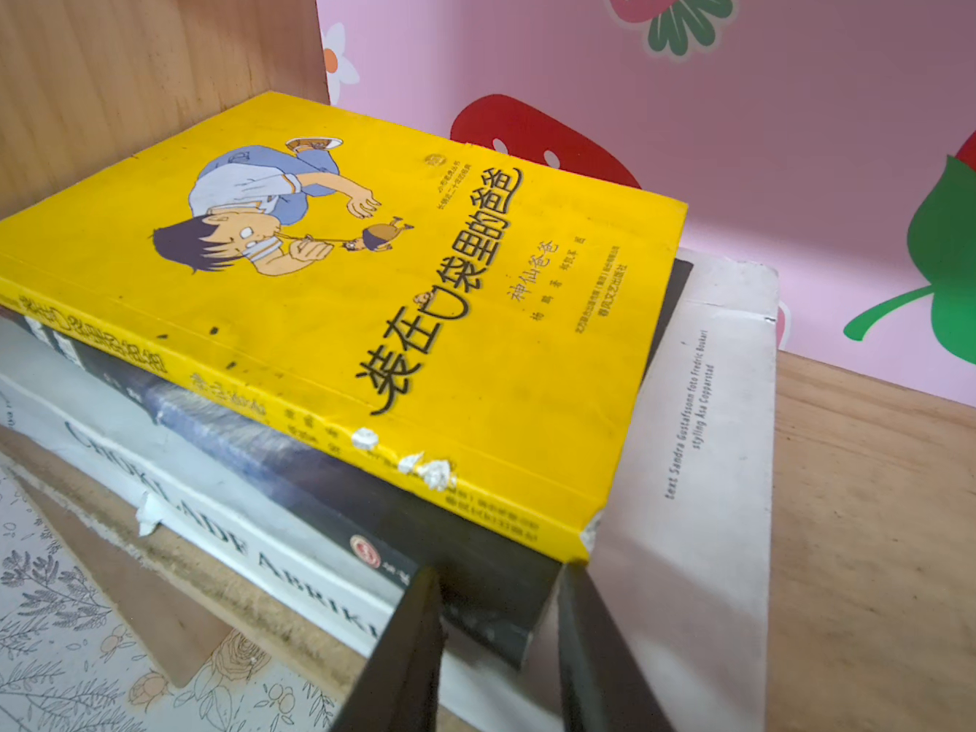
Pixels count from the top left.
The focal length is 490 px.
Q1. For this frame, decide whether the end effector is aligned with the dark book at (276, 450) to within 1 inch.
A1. no

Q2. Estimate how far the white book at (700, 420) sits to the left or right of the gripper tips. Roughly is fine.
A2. That's 6 centimeters right.

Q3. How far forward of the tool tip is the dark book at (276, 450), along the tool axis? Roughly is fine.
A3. Approximately 3 centimeters.

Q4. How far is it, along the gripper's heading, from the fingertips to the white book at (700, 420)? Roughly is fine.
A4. 6 centimeters more.

